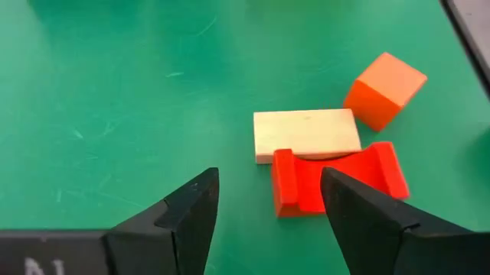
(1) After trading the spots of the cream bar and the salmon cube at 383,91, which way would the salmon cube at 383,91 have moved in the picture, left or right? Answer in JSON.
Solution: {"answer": "left"}
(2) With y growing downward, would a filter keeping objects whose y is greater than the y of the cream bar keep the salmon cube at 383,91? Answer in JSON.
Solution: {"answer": "no"}
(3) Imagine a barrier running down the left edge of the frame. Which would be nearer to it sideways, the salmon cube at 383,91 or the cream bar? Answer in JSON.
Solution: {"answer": "the cream bar"}
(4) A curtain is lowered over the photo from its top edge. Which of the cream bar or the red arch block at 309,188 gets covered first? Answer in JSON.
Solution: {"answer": "the cream bar"}
